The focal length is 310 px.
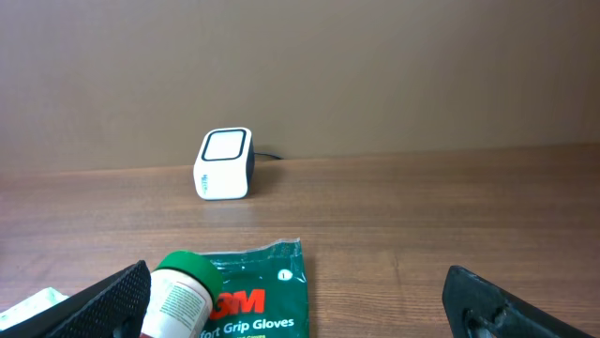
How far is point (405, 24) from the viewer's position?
512mm

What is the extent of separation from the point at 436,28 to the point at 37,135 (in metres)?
0.841

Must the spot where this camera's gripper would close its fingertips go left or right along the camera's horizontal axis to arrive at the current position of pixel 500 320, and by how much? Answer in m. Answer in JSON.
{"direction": "right", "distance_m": 0.047}

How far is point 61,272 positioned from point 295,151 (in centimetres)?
42.5

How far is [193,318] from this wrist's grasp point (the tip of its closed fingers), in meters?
0.209

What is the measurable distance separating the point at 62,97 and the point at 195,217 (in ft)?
1.381

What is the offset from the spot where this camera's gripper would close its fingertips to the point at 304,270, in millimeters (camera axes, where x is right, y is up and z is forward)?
(8, -78, 238)

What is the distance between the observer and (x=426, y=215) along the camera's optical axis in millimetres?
425

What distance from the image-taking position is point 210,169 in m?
0.499

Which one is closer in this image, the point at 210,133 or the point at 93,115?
the point at 210,133

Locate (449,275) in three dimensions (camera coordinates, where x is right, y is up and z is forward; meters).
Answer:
(0.047, -0.033, 0.093)

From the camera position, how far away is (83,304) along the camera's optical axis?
67mm

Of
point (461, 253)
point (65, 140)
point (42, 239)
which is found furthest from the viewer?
point (65, 140)

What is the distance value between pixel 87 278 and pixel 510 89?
0.725 metres

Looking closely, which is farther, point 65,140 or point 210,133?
point 65,140

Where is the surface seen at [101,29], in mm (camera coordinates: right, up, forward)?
(-360, 255, 555)

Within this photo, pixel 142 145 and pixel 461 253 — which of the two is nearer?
pixel 461 253

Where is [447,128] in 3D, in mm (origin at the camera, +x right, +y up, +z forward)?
(293, 77, 589)

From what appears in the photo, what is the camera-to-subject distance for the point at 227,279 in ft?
1.077

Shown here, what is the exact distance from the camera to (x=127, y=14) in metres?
0.540

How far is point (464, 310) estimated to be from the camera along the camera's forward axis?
8.3 centimetres

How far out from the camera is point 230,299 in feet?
0.992

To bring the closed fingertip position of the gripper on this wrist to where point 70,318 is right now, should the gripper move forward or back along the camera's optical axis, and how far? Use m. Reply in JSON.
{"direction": "back", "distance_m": 0.032}

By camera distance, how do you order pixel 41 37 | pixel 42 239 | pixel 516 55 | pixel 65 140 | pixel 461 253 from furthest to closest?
pixel 65 140 > pixel 41 37 > pixel 516 55 > pixel 42 239 > pixel 461 253

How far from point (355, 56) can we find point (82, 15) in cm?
50.2

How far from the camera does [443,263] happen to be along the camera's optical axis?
1.120 feet

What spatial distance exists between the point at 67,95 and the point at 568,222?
87.8 cm
